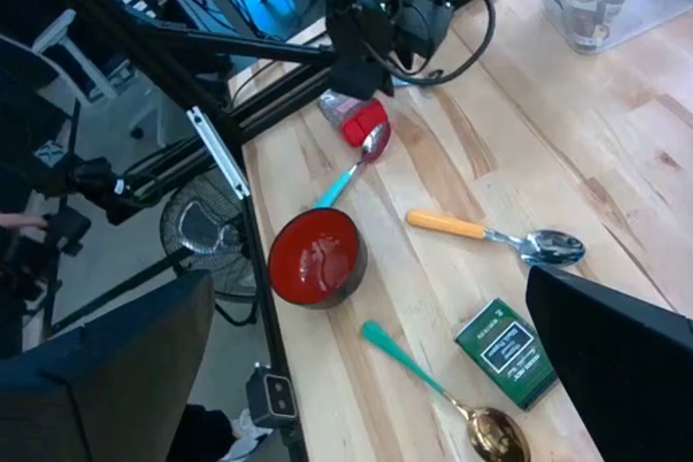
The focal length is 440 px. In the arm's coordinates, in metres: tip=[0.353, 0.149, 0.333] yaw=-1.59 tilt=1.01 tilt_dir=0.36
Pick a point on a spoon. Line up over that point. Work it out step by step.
Spoon: pixel (496, 435)
Spot straight below the gripper: (558, 423)
Offset right in the image ≈ -0.047 m
Offset up in the image ≈ -0.008 m
Image right, in the arm's axes = (cos(yaw), sin(yaw)) = (cos(-1.59), sin(-1.59)) = (-0.019, -1.000)
Image up, in the arm's axes = (-sin(yaw), cos(yaw)) = (1.000, -0.019)
Move = offset right * image right + offset up * image up = -0.047 * (-0.019, -1.000) + (-0.008) * (1.000, -0.019) = (-0.007, 0.047) m
Target = tip + move = (0.353, 0.149) + (-0.007, 0.047) = (0.346, 0.196) m
Distance to move = sqrt((-0.007)^2 + 0.047^2) = 0.048 m
Lined up before moving (within 0.02 m)? 0.048 >= 0.02, so no
